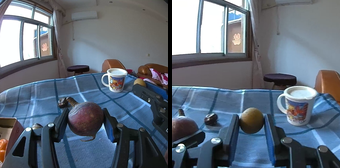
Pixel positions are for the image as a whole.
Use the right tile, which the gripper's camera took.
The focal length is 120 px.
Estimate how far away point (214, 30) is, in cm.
169.7
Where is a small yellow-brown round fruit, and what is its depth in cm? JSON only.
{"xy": [251, 119], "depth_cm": 11.3}
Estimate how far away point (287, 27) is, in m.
2.22
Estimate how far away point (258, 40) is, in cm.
246.0
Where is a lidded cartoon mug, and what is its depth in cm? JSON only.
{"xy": [299, 106], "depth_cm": 29.6}
